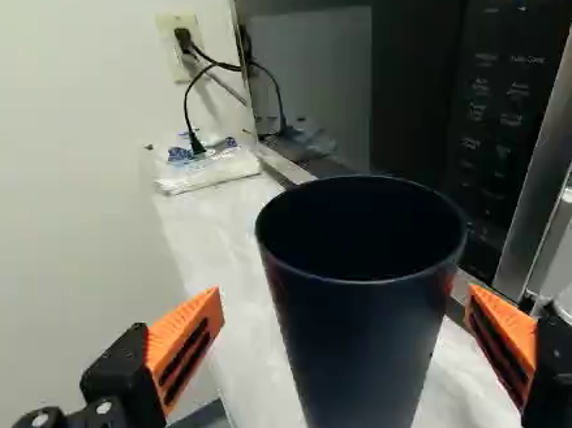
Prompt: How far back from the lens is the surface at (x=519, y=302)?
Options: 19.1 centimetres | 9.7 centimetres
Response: 19.1 centimetres

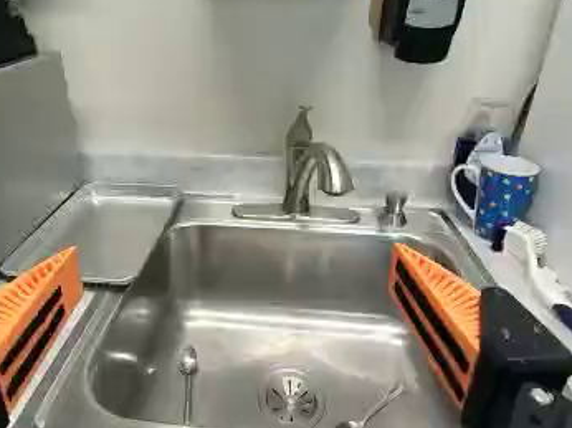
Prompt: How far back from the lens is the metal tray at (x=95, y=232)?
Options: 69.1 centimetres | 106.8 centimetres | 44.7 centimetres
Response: 69.1 centimetres

